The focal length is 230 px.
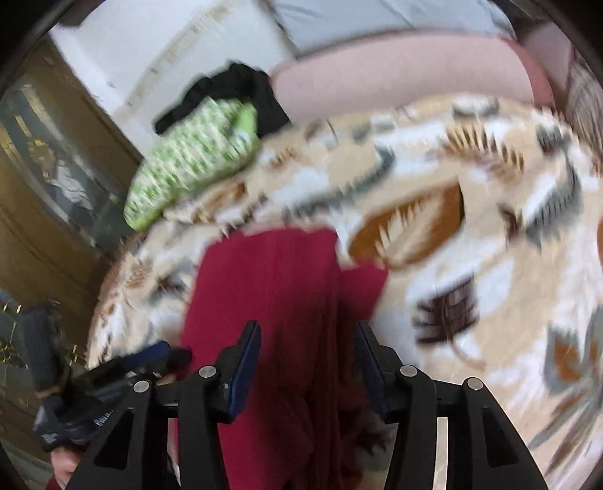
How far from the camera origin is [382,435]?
0.139 meters

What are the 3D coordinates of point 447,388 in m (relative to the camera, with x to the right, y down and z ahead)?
(0.054, 0.045, 0.066)

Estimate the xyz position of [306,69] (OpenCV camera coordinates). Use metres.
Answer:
(0.009, -0.472, 0.404)

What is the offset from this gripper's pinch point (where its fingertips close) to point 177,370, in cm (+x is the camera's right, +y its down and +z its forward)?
(-11.6, 5.8, 4.7)

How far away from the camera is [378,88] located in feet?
1.171

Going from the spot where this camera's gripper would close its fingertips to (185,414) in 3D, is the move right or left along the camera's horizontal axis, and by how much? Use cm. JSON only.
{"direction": "left", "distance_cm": 3.6}

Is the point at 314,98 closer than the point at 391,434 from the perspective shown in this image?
No

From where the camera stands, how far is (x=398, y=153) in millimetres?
317

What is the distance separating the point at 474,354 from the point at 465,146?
31.7 cm

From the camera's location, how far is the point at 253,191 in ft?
1.429

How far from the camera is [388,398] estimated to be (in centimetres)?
6.6

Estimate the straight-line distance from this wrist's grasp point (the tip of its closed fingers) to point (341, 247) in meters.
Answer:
0.160

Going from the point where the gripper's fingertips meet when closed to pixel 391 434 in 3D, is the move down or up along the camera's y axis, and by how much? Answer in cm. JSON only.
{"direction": "down", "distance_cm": 9.3}

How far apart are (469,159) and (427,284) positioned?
0.226m

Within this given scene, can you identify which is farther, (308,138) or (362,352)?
(308,138)

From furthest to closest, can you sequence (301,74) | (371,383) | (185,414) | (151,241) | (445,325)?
(151,241)
(301,74)
(445,325)
(371,383)
(185,414)

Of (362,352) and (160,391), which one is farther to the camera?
(362,352)

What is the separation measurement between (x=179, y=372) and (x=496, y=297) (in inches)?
11.80

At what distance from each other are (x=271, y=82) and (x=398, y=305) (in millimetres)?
597

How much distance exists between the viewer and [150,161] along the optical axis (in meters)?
0.500

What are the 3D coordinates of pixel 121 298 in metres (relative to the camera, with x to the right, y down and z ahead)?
(-0.394, 0.066, 0.389)

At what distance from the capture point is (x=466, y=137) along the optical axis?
263mm

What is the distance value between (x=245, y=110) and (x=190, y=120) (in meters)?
0.156

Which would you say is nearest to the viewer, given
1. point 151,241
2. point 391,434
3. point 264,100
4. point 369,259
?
point 391,434

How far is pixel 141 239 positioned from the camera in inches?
24.36

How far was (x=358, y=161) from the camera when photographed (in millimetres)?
344

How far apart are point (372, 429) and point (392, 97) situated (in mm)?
538
